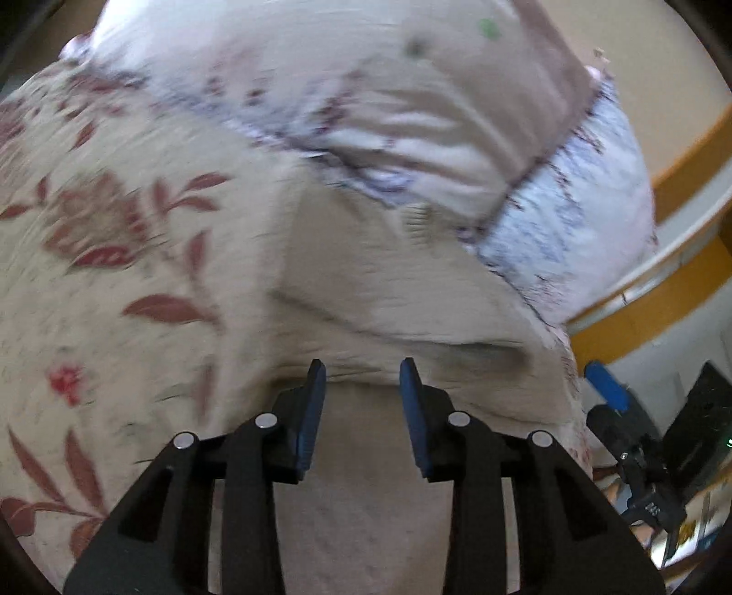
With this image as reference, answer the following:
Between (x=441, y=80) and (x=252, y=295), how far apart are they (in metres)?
0.214

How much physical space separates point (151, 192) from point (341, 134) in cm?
15.4

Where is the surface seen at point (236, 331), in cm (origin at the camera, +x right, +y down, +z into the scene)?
(-6.5, 1.6, 13.2)

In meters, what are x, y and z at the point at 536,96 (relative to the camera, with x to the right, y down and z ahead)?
(0.181, -0.213, 0.195)

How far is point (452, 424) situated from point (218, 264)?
139mm

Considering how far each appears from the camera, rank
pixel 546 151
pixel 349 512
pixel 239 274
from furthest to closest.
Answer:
pixel 546 151, pixel 239 274, pixel 349 512

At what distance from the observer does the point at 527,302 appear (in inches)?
18.82

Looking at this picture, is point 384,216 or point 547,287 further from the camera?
point 547,287

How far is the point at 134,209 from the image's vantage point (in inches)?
4.56

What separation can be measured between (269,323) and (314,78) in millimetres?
179

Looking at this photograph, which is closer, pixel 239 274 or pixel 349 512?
pixel 349 512

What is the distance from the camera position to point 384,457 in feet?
0.468

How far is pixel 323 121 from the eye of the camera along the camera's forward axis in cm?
19.2

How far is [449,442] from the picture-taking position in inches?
2.78

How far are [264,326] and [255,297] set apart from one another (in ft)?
0.052

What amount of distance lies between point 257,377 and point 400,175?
0.704 ft

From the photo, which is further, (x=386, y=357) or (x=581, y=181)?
(x=581, y=181)

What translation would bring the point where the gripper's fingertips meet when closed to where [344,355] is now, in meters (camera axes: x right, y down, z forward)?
(-0.011, -0.002, 0.030)

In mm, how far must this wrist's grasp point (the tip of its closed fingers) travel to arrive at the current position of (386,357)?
52

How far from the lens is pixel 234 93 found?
0.531 ft

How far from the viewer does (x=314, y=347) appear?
0.149 m

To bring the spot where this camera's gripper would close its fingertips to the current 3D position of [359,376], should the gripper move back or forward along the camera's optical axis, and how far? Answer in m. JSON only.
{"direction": "forward", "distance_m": 0.029}

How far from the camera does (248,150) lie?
0.198 metres

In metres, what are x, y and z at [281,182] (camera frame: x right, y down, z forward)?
(-0.056, -0.079, 0.173)

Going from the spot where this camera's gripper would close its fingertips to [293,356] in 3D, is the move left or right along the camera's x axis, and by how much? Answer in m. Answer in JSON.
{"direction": "left", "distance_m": 0.036}

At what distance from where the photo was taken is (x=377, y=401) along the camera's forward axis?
16.0 cm

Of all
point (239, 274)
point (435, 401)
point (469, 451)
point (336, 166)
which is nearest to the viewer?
point (469, 451)
